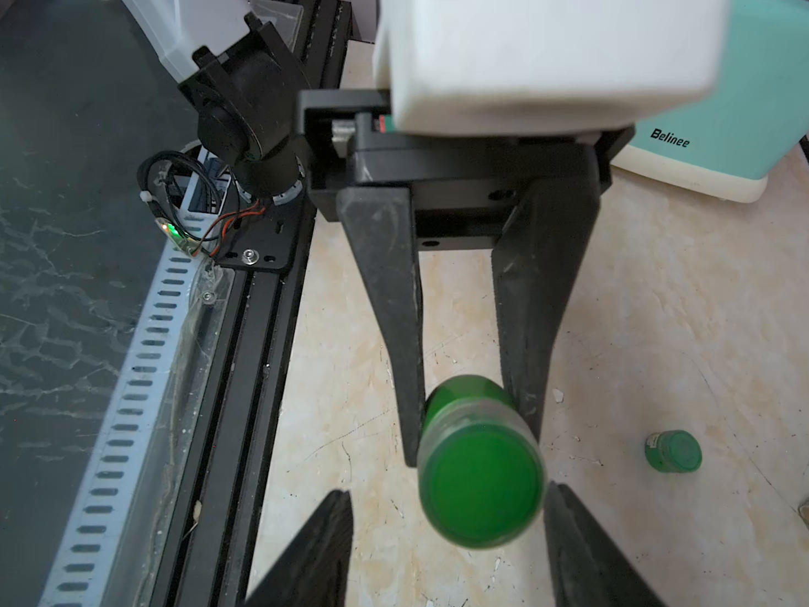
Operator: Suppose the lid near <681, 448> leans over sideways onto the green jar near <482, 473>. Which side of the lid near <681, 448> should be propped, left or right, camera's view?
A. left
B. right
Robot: A.
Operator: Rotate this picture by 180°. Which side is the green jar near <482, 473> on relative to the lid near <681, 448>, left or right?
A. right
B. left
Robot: A.
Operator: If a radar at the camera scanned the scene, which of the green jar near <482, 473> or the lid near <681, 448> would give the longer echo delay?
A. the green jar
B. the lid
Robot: B.
